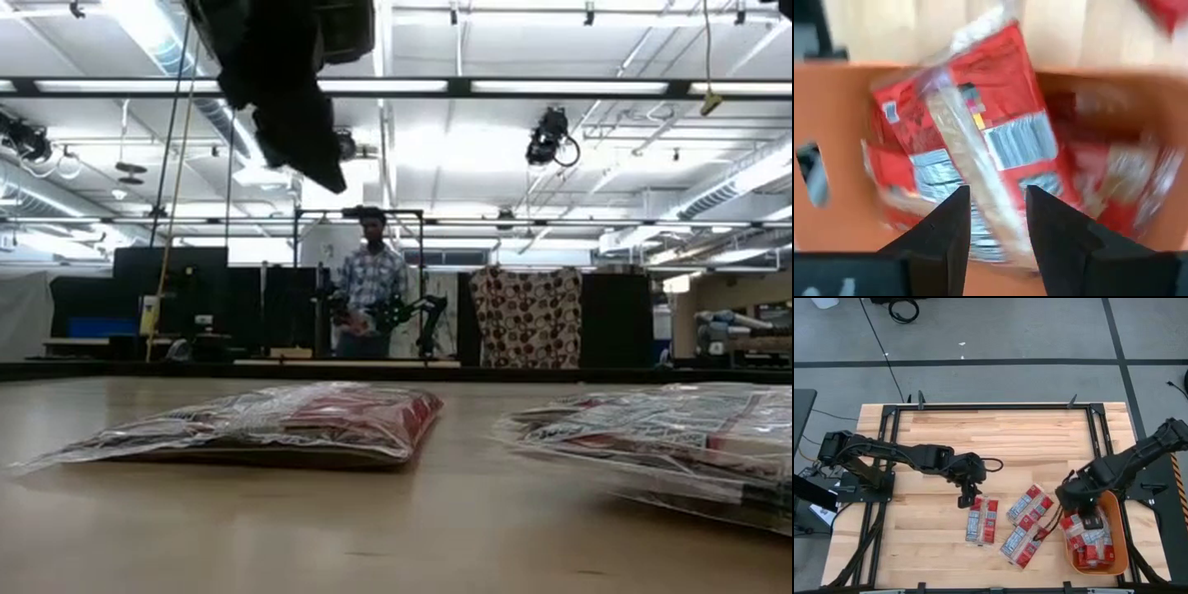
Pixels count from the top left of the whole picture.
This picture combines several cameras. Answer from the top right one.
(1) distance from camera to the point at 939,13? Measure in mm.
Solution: About 220 mm.
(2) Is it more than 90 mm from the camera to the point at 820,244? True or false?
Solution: True.
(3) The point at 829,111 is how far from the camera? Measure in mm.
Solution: About 204 mm.
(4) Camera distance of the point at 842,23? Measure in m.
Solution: About 0.251 m.
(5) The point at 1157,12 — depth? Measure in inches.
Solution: About 7.0 in.
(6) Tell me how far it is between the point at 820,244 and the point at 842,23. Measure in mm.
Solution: About 208 mm.
